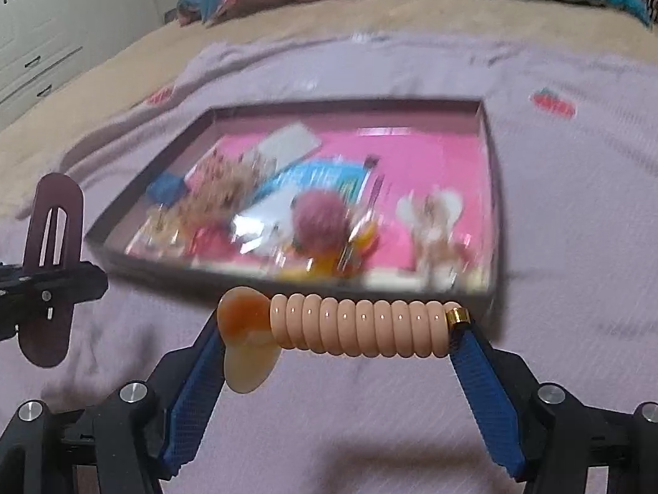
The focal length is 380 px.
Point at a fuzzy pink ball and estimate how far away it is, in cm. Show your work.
Position in the image: (319, 211)
Edge pixels: (319, 189), (319, 253)
Apparent size = 253 − 189 = 64 px
True size ≈ 3.8 cm
Depth = focal length × true size / apparent size = 380 × 3.8 / 64 = 22.6 cm
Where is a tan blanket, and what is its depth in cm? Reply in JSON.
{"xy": [125, 79], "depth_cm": 86.1}
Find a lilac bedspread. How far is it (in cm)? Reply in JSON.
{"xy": [343, 490], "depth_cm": 14.4}
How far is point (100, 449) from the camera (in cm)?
5.1
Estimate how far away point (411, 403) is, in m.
0.17
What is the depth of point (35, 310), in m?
0.14
